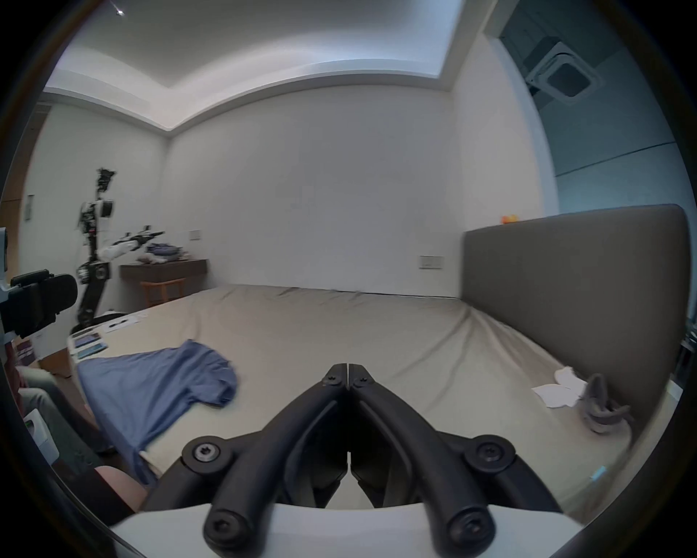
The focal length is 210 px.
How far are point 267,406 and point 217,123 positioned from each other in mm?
2543

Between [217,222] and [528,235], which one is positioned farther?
[217,222]

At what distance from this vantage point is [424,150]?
1.351 m

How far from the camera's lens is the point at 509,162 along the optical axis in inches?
29.29

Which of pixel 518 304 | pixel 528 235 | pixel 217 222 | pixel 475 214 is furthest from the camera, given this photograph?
pixel 217 222

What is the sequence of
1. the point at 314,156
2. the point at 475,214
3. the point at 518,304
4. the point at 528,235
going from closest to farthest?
the point at 528,235 < the point at 518,304 < the point at 475,214 < the point at 314,156

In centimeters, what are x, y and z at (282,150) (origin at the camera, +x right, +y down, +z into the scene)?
(-55.8, -109.2, 147.3)

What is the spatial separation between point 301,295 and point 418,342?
35.69 inches

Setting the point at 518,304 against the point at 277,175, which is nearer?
the point at 518,304

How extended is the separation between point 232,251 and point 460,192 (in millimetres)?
1975

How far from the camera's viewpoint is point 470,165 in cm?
120.5

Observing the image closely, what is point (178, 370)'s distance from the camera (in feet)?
1.337

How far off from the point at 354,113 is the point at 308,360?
1.811 metres

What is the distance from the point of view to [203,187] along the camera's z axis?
1604 mm

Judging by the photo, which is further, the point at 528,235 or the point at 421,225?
the point at 421,225

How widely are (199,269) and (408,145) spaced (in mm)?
2111

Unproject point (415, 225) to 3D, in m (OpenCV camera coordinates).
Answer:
(0.500, -0.399, 1.447)

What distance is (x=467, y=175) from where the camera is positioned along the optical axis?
128.9 cm

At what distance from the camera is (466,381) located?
44.8 centimetres

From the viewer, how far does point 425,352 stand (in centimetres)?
63.2

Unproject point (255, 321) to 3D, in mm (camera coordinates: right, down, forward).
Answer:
(-428, 194, 879)

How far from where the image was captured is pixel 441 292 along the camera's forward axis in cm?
148.7

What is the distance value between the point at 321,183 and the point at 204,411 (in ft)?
5.124
